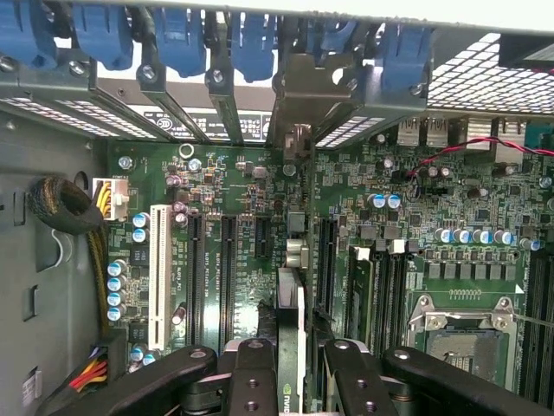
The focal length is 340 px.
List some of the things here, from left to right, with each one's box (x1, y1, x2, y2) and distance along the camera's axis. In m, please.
1. blue plastic clip: [0, 0, 57, 69], 0.085 m
2. blue plastic clip: [73, 3, 133, 70], 0.086 m
3. white power connector: [93, 178, 129, 221], 0.190 m
4. blue capacitor: [107, 304, 126, 322], 0.203 m
5. green motherboard: [109, 141, 554, 391], 0.218 m
6. blue capacitor: [132, 212, 150, 228], 0.203 m
7. white PCI slot: [148, 205, 171, 351], 0.199 m
8. blue plastic clip: [153, 8, 206, 78], 0.089 m
9. black expansion slot: [185, 214, 205, 345], 0.212 m
10. black memory slot: [219, 216, 237, 353], 0.211 m
11. blue plastic clip: [231, 13, 276, 82], 0.089 m
12. black expansion slot: [254, 217, 271, 258], 0.210 m
13. black expansion slot: [317, 218, 338, 315], 0.212 m
14. blue plastic clip: [321, 20, 358, 53], 0.092 m
15. black memory slot: [345, 246, 358, 339], 0.213 m
16. black expansion slot: [368, 250, 406, 358], 0.222 m
17. blue capacitor: [368, 194, 386, 209], 0.209 m
18. blue plastic clip: [376, 23, 432, 92], 0.090 m
19. black expansion slot: [519, 250, 554, 409], 0.230 m

